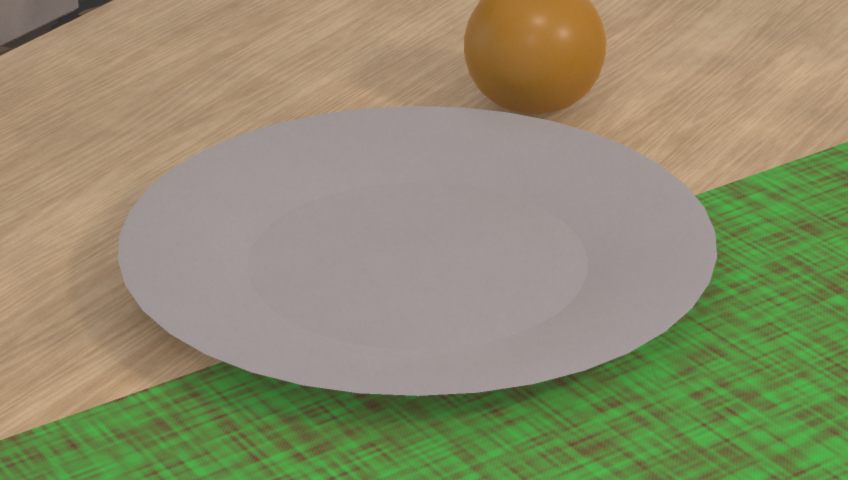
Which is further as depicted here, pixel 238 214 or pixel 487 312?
pixel 238 214

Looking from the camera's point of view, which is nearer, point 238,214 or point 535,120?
point 238,214

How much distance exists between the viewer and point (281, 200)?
93.1 centimetres

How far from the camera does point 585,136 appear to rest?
3.158ft

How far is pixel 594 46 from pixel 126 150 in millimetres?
224

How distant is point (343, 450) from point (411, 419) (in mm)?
32

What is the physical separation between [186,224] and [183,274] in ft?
0.14

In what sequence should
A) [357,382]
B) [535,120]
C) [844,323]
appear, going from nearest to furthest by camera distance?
[357,382] < [844,323] < [535,120]

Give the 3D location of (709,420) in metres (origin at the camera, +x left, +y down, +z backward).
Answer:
(-0.106, 0.067, -0.789)

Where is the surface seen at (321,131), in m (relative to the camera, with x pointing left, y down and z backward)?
(0.047, -0.050, -0.972)

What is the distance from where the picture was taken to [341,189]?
3.097 ft

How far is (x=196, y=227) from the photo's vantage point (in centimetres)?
89.9

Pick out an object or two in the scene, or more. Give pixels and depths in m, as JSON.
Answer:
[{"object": "plate", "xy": [417, 250], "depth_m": 0.896}]

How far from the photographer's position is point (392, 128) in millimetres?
977

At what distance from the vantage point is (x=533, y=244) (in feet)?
2.95

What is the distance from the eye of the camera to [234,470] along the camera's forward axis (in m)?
0.76

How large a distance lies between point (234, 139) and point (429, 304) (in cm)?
15.4

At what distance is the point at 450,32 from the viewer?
1110 mm
